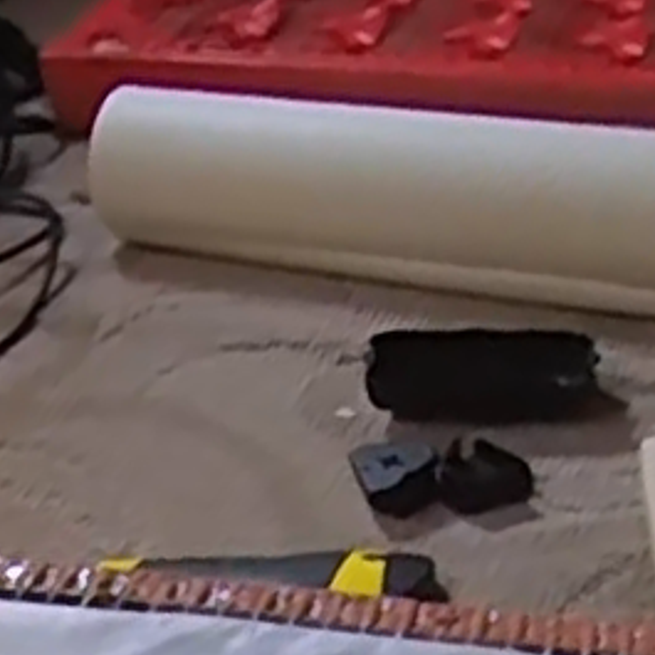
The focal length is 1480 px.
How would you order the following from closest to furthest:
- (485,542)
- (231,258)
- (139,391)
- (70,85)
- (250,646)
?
1. (250,646)
2. (485,542)
3. (139,391)
4. (231,258)
5. (70,85)

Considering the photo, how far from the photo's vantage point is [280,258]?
816mm

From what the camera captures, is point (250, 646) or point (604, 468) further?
point (604, 468)

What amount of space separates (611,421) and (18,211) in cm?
38.4

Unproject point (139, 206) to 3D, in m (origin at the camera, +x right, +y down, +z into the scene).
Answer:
(-0.103, -0.066, 0.832)

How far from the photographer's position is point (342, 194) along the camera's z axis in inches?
31.05

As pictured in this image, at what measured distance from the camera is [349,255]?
2.629ft

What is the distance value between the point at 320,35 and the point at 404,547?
0.46 meters

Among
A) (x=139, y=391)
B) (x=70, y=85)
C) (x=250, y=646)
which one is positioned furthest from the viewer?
(x=70, y=85)

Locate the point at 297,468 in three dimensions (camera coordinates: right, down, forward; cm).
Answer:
(-1.4, 6.4, 67.3)

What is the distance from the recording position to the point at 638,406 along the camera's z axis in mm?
701

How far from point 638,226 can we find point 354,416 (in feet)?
0.58

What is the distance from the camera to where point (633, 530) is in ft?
2.02

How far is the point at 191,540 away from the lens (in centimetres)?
64.1

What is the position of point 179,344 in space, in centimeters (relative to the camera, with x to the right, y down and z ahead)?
(-7.6, 0.9, 77.1)

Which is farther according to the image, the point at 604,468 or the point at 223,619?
the point at 604,468

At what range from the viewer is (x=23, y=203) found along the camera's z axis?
0.89m

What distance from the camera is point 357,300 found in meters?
0.80

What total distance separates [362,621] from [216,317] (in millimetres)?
314

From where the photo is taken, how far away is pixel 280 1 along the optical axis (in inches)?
40.03

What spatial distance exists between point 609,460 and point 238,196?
0.851 feet

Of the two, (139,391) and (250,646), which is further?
(139,391)

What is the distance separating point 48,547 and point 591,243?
31.3 cm
